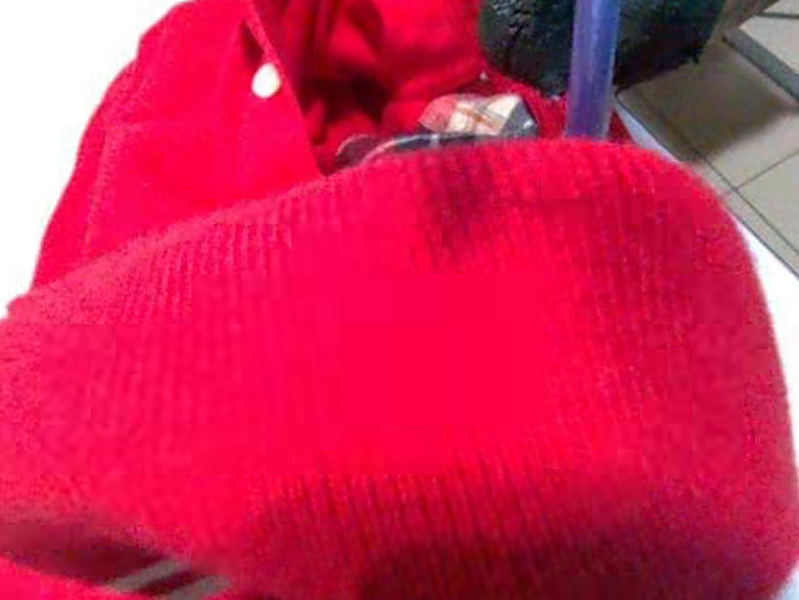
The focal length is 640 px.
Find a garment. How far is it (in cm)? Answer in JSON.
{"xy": [447, 401], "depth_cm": 5.5}
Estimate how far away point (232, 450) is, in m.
0.053
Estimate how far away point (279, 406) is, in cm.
5.4
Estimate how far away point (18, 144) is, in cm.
36.9
